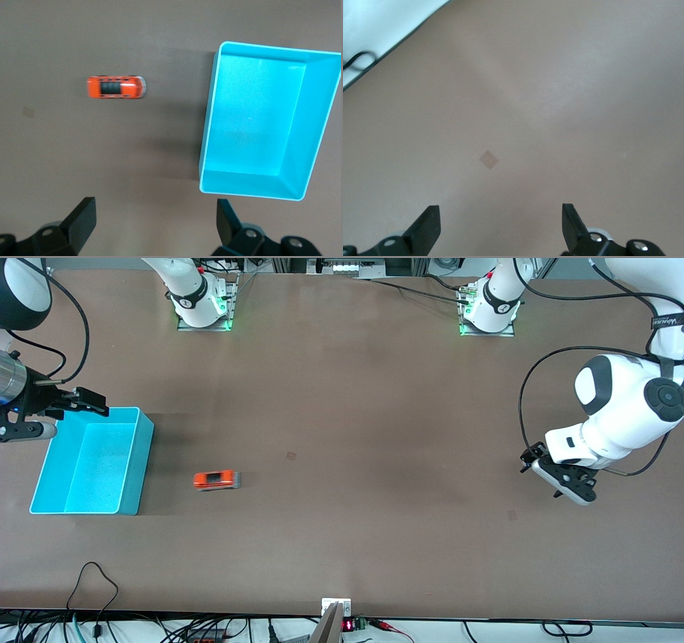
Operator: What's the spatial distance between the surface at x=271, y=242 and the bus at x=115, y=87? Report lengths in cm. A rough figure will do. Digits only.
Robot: 40
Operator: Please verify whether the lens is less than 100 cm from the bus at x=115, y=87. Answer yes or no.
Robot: yes
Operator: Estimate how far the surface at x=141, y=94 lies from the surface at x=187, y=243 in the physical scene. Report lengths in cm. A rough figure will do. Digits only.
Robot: 46
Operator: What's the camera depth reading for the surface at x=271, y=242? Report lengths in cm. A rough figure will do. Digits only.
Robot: 11
